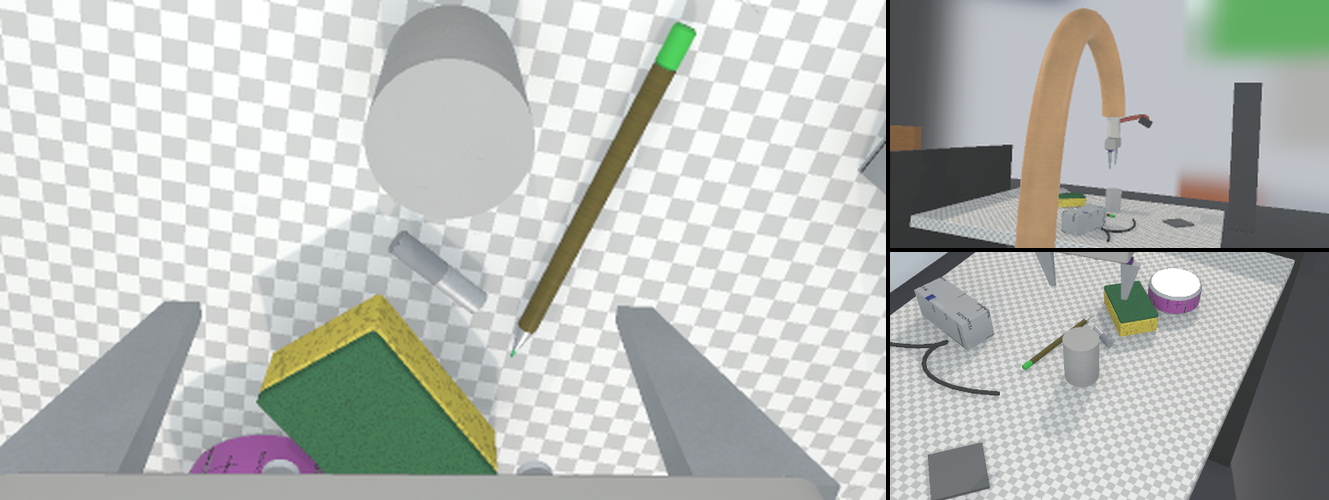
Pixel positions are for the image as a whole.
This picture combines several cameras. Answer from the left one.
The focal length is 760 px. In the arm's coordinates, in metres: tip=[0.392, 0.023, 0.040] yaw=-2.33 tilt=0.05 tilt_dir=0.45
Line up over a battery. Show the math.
Battery: pixel (436, 271)
Where the gripper would land: (423, 171)
Offset right in the image ≈ 0.004 m
Offset up in the image ≈ -0.068 m
Image right, in the arm's axes = (cos(yaw), sin(yaw)) = (cos(-2.33), sin(-2.33)) = (-0.688, -0.725)
Image up, in the arm's axes = (-sin(yaw), cos(yaw)) = (0.725, -0.688)
Move = offset right × image right + offset up × image up = 0.004 × (-0.688, -0.725) + (-0.068) × (0.725, -0.688) = (-0.052, 0.044) m
New position = tip + move = (0.392, 0.023) + (-0.052, 0.044) = (0.340, 0.067) m
Distance to move = √((-0.052)² + 0.044²) = 0.068 m
Lined up already (within 0.02 m)? 0.068 ≥ 0.02, so no
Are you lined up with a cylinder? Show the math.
Cylinder: pixel (450, 116)
Where the gripper would land: (423, 171)
Offset right in the image ≈ 0.007 m
Offset up in the image ≈ 0.016 m
Image right, in the arm's axes = (cos(yaw), sin(yaw)) = (cos(-2.33), sin(-2.33)) = (-0.688, -0.725)
Image up, in the arm's axes = (-sin(yaw), cos(yaw)) = (0.725, -0.688)
Move = offset right × image right + offset up × image up = 0.007 × (-0.688, -0.725) + 0.016 × (0.725, -0.688) = (0.007, -0.016) m
New position = tip + move = (0.392, 0.023) + (0.007, -0.016) = (0.399, 0.007) m
Distance to move = √(0.007² + (-0.016)²) = 0.017 m
Lined up (within 0.02 m)? 0.017 < 0.02, so yes
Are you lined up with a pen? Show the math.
Pen: pixel (606, 176)
Where the gripper would land: (423, 171)
Offset right in the image ≈ 0.065 m
Offset up in the image ≈ -0.026 m
Image right, in the arm's axes = (cos(yaw), sin(yaw)) = (cos(-2.33), sin(-2.33)) = (-0.688, -0.725)
Image up, in the arm's axes = (-sin(yaw), cos(yaw)) = (0.725, -0.688)
Move = offset right × image right + offset up × image up = 0.065 × (-0.688, -0.725) + (-0.026) × (0.725, -0.688) = (-0.064, -0.029) m
New position = tip + move = (0.392, 0.023) + (-0.064, -0.029) = (0.328, -0.006) m
Distance to move = √((-0.064)² + (-0.029)²) = 0.070 m
Lined up (within 0.02 m)? 0.070 ≥ 0.02, so no
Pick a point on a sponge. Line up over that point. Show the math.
Sponge: pixel (374, 399)
Where the gripper would land: (423, 171)
Offset right in the image ≈ -0.019 m
Offset up in the image ≈ -0.114 m
Image right, in the arm's axes = (cos(yaw), sin(yaw)) = (cos(-2.33), sin(-2.33)) = (-0.688, -0.725)
Image up, in the arm's axes = (-sin(yaw), cos(yaw)) = (0.725, -0.688)
Move = offset right × image right + offset up × image up = -0.019 × (-0.688, -0.725) + (-0.114) × (0.725, -0.688) = (-0.070, 0.092) m
New position = tip + move = (0.392, 0.023) + (-0.070, 0.092) = (0.322, 0.115) m
Distance to move = √((-0.070)² + 0.092²) = 0.116 m
Lined up already (within 0.02 m)? 0.116 ≥ 0.02, so no
